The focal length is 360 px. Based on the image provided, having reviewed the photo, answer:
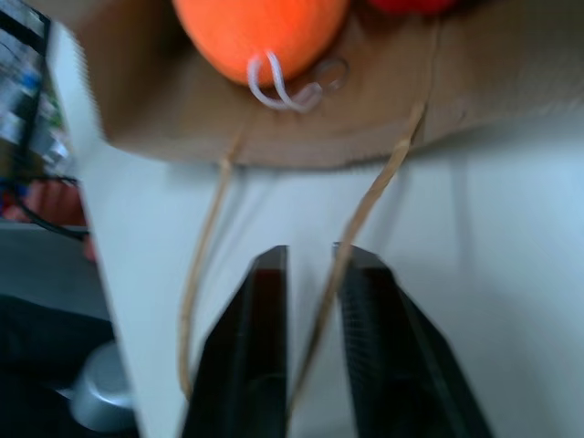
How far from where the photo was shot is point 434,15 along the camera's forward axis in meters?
0.126

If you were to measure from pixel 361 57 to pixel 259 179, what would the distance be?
0.210 feet

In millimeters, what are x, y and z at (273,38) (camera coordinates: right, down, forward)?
(-5, -65, 133)

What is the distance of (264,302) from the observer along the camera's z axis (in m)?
0.072

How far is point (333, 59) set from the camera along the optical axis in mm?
149

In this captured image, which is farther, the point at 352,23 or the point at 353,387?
the point at 352,23

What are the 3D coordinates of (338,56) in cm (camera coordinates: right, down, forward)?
(2.1, -6.6, 14.8)

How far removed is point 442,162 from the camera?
0.111 m

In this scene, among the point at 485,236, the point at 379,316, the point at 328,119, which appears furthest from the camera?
the point at 328,119

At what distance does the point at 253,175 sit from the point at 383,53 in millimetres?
71

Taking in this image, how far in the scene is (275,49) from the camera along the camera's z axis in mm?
135

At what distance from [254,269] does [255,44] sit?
0.094 m

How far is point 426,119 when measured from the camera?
0.114m

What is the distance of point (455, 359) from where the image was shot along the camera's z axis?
6.5cm

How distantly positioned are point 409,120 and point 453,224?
3.6 cm

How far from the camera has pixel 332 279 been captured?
0.090 m
